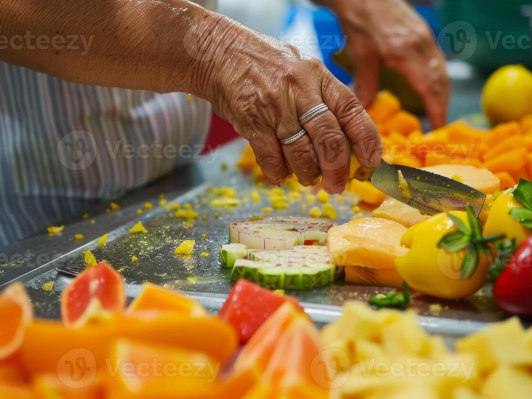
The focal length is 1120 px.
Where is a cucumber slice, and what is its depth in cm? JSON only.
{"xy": [285, 275], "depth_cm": 82.6}
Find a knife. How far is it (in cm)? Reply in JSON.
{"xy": [425, 189], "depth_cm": 90.6}
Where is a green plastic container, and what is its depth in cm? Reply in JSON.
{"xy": [500, 8], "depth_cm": 151.0}
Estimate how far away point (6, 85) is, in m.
1.078
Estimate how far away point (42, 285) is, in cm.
84.7
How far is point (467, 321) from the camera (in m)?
0.773
